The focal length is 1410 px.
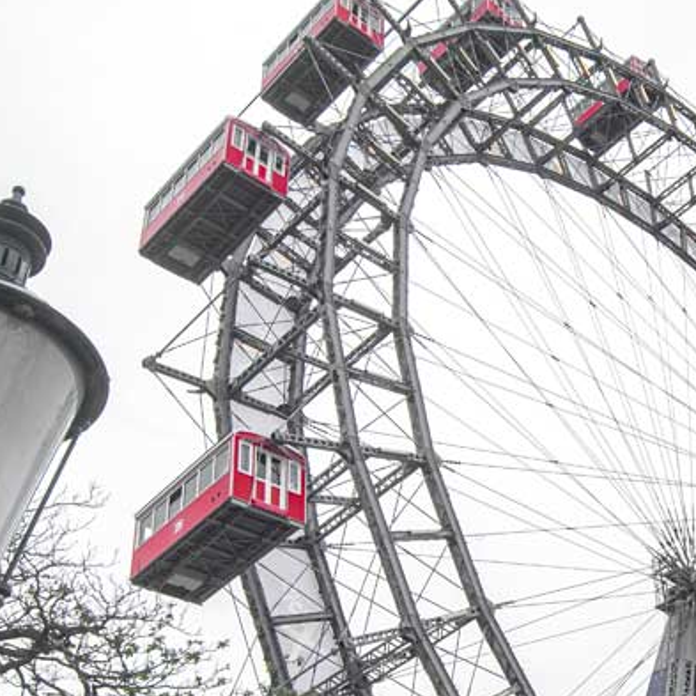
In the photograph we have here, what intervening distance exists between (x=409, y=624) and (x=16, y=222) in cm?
1796

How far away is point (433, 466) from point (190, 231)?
6109 mm

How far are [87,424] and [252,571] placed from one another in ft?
63.0

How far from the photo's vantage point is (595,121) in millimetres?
31628

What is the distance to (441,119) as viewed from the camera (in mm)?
27803

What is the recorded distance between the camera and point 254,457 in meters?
20.5

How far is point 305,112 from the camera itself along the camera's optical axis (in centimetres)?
2758

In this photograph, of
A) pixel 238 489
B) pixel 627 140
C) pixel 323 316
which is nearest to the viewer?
pixel 238 489

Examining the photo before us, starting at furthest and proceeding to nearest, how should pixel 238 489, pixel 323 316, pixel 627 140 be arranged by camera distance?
pixel 627 140
pixel 323 316
pixel 238 489

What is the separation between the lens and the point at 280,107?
27678 millimetres

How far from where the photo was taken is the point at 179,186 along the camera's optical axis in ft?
82.1

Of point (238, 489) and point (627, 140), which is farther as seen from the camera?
point (627, 140)

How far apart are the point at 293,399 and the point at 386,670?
215 inches

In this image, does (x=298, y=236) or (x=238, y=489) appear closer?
(x=238, y=489)

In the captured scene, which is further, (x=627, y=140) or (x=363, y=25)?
(x=627, y=140)

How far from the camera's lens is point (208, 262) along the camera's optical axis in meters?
25.4

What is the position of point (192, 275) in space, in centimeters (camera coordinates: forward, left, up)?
(2562, 279, 129)

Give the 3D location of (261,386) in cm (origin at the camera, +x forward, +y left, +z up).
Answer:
(2501, 153, -69)

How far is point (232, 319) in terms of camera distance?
83.7ft

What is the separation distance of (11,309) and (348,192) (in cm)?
2285

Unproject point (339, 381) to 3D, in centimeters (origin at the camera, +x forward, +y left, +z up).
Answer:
(2271, 14, -54)

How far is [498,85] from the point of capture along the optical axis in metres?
29.1

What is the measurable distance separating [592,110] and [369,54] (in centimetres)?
636
